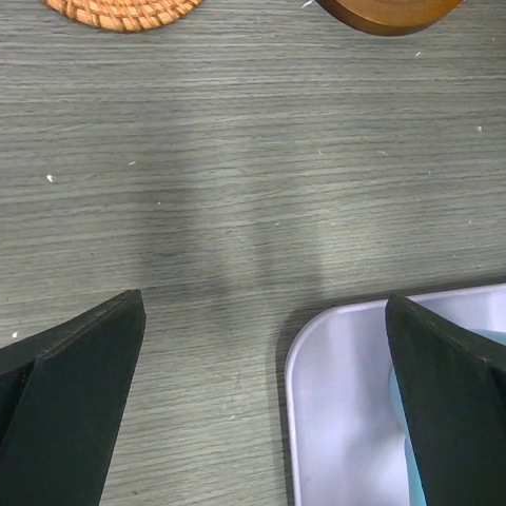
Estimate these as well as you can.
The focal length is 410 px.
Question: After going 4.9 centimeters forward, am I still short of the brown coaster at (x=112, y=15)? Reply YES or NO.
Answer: YES

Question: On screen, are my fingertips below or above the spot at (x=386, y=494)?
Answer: above

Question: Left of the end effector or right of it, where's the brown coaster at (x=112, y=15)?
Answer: left

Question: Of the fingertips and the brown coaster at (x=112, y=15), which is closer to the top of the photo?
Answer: the brown coaster at (x=112, y=15)

